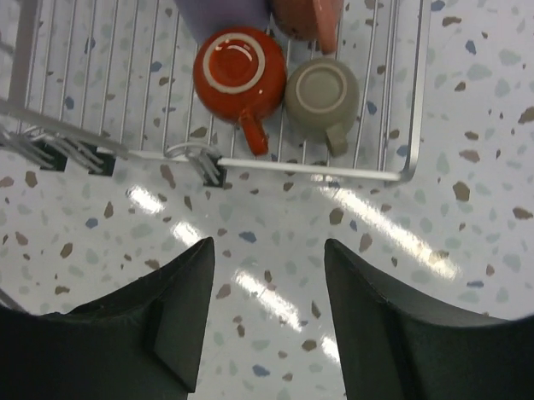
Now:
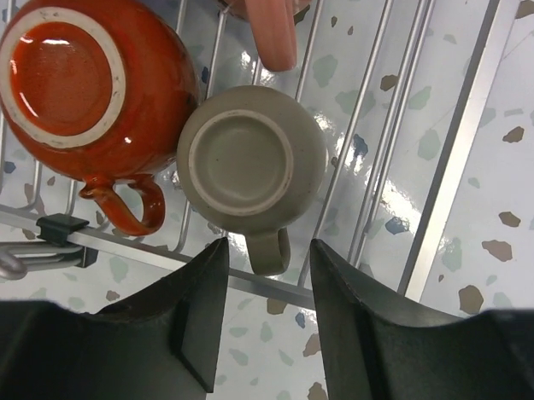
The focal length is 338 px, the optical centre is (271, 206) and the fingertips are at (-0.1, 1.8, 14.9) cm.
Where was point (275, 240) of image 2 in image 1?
[340, 130]
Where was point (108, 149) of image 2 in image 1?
[252, 95]
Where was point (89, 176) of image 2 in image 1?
[241, 110]
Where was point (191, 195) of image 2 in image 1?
[295, 109]
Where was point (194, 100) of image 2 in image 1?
[286, 76]
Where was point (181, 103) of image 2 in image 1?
[283, 76]
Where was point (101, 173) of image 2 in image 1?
[246, 109]
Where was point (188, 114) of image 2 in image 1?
[285, 82]
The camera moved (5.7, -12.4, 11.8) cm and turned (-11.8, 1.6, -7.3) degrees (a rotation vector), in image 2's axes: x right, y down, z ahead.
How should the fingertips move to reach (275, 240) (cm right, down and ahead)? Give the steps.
In image 1: (340, 130)
Lens distortion: small
Without the rotation = (340, 130) rotated by (11.8, -1.6, 7.3) degrees = (349, 63)
Disparity in y = 63 - 240 = -177 px
Pixels from centre = 63 - 206 = -143 px
Depth = (focal length × move down - pixels from centre × move ahead) / disparity = (338 × (-12.4) - (-143) × 11.8) / (-177) = (-4191.2 - (-1687.4)) / (-177) = -2503.8 / (-177) = 14.1 cm
Right of the camera = (x - centre x) × depth / focal length = (275 - 271) × 14.1 / 338 = 0.2 cm
Down from the camera = (y - centre y) × depth / focal length = (240 - 206) × 14.1 / 338 = 1.4 cm
From the fingertips = (right, down, depth) - fingertips = (0.2, 1.4, 14.1) - (-0.1, 1.8, 14.9) = (0.3, -0.4, -0.8) cm
Is that point where the fingertips would close? yes
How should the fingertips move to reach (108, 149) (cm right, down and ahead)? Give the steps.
In image 1: (252, 95)
Lens distortion: small
Without the rotation = (252, 95) rotated by (11.8, -1.6, 7.3) degrees = (261, 9)
Disparity in x = 261 - 108 = 153 px
Pixels from centre = 261 - 271 = -10 px
Depth = (focal length × move right - pixels from centre × move ahead) / disparity = (338 × 5.7 - (-10) × 11.8) / 153 = (1926.6 - (-118)) / 153 = 2044.6 / 153 = 13.4 cm
Right of the camera = (x - centre x) × depth / focal length = (108 - 271) × 13.4 / 338 = -6.5 cm
Down from the camera = (y - centre y) × depth / focal length = (149 - 206) × 13.4 / 338 = -2.3 cm
From the fingertips = (right, down, depth) - fingertips = (-6.5, -2.3, 13.4) - (-0.1, 1.8, 14.9) = (-6.4, -4.1, -1.5) cm
Is that point where the fingertips would close? no
